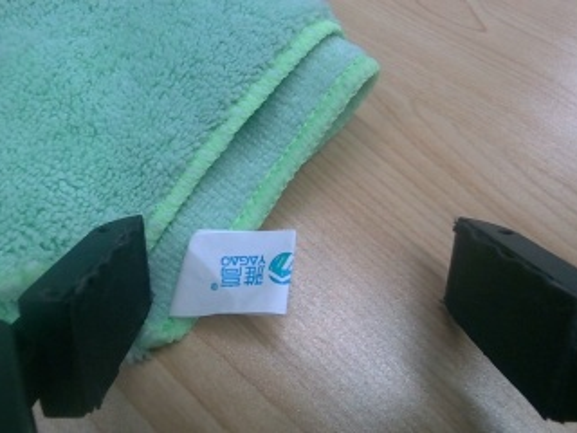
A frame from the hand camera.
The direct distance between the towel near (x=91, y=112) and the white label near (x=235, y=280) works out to 6 cm.
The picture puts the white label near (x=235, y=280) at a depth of 8 cm.
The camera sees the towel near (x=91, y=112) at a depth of 10 cm.
